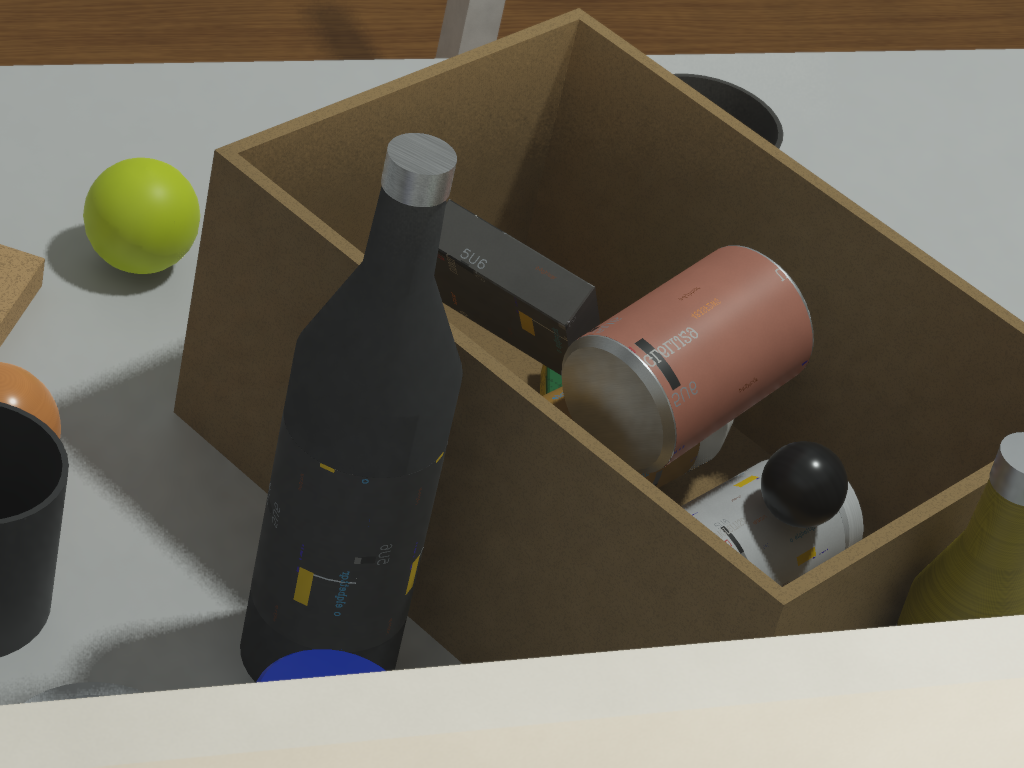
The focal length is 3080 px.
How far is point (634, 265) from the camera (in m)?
1.694
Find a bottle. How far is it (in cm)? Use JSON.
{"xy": [362, 437], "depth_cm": 135.4}
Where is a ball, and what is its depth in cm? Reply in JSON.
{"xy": [804, 484], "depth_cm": 149.5}
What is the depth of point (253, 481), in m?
1.578
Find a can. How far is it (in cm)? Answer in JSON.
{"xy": [688, 357], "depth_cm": 145.6}
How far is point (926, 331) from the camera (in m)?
1.556
